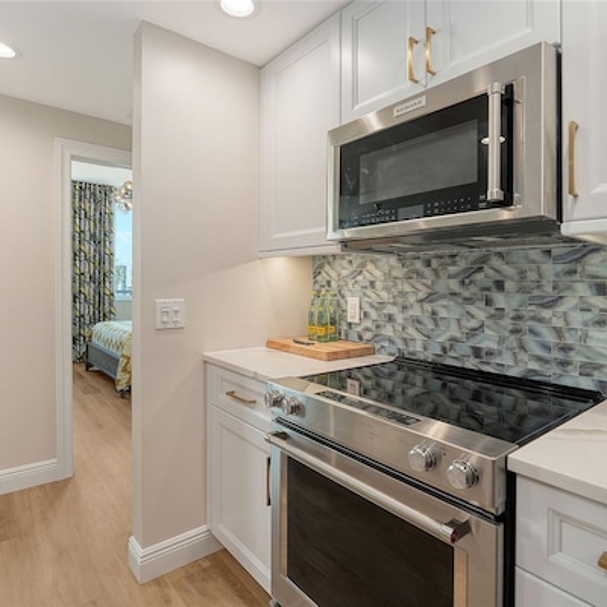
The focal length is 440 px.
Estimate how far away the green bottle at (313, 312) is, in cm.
220.1
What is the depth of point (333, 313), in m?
2.178
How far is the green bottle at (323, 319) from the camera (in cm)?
215.8
